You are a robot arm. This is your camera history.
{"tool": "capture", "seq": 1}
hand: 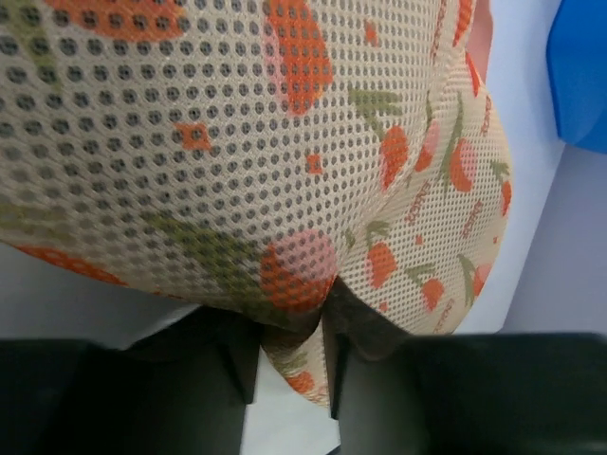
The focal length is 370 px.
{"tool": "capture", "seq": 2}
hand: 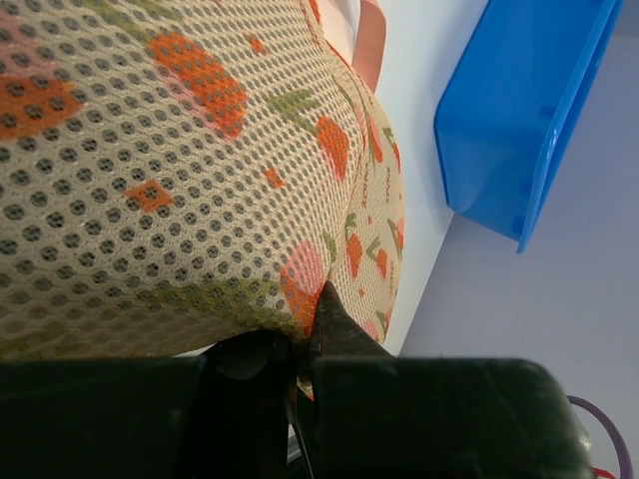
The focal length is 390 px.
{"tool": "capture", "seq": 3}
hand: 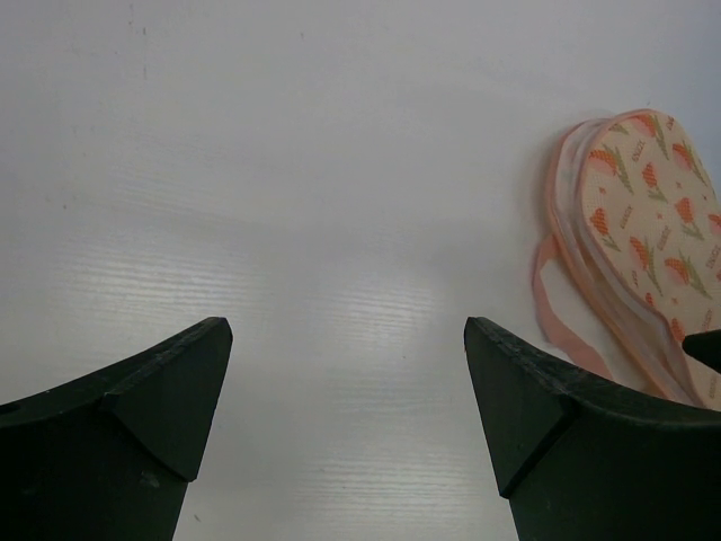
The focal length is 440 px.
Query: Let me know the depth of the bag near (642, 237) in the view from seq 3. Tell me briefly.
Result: 37 centimeters from the camera.
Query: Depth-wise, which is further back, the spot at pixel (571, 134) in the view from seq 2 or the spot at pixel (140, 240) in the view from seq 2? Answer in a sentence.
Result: The spot at pixel (571, 134) in the view from seq 2 is more distant.
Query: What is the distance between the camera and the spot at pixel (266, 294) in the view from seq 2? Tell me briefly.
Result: Roughly 9 centimeters.
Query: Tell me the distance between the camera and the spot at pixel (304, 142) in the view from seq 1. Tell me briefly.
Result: 8 centimeters, roughly.
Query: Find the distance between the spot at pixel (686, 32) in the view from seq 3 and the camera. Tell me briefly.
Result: 50 centimeters, roughly.
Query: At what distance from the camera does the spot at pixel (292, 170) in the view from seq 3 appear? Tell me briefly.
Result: 32 centimeters from the camera.
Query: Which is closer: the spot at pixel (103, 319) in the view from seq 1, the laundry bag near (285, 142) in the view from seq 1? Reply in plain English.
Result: The laundry bag near (285, 142) in the view from seq 1, it seems.
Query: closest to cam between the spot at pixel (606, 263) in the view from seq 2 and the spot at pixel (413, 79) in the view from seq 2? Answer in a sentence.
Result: I'd say the spot at pixel (413, 79) in the view from seq 2.
